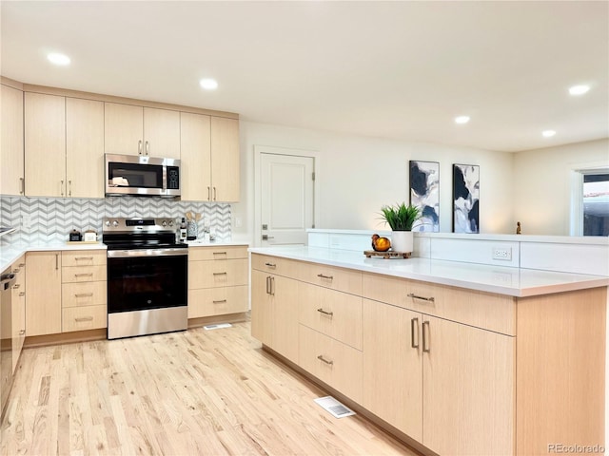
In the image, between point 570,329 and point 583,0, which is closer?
point 570,329

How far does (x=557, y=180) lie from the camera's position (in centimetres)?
686

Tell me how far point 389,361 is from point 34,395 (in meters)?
2.23

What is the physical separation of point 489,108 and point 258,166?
2764mm

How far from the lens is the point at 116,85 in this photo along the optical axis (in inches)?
143

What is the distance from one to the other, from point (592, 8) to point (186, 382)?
136 inches

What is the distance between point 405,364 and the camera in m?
1.88

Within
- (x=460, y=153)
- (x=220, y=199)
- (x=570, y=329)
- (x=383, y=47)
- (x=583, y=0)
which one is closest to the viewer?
(x=570, y=329)

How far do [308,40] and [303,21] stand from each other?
264 mm

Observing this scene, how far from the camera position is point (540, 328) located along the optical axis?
57.4 inches

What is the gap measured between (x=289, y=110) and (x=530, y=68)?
2.34m

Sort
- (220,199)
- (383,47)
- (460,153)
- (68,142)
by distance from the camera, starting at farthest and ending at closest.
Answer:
(460,153) → (220,199) → (68,142) → (383,47)

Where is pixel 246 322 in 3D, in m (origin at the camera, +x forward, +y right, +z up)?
(4.48, -0.64, -1.05)

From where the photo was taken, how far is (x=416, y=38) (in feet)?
8.96

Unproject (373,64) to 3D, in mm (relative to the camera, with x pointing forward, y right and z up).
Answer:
(3191, 544, 1294)

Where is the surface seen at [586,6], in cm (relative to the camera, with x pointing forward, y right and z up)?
(233, 162, 128)

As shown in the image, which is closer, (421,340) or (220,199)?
(421,340)

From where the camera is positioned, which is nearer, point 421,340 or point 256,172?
point 421,340

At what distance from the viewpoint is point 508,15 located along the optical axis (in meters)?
2.43

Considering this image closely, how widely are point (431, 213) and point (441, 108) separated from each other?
7.81 feet

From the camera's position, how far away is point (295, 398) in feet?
8.27

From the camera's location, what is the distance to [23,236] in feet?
12.7

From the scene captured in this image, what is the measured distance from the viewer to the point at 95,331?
3811 mm
